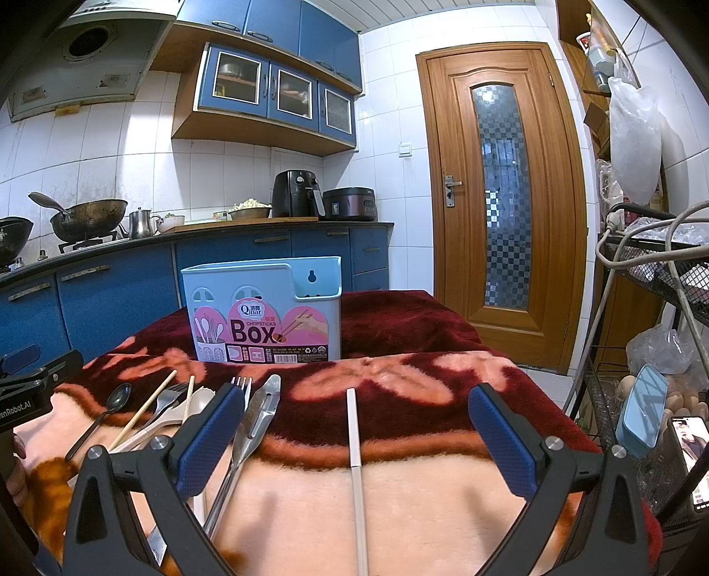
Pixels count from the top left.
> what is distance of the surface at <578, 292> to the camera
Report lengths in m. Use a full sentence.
The distance from the camera to the surface at <578, 292> is 1.038 m.
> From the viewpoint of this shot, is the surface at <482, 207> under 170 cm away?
Yes.
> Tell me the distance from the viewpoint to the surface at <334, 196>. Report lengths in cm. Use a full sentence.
The surface at <334, 196> has a depth from the camera of 145.1 cm.
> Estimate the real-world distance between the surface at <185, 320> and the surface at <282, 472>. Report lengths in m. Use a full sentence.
The actual distance between the surface at <185, 320> and the surface at <282, 472> is close to 0.429 m.
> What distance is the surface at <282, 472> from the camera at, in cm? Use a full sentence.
The depth of the surface at <282, 472> is 13.8 cm.
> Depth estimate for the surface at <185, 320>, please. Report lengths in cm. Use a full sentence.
The camera sees the surface at <185, 320> at a depth of 45.2 cm.
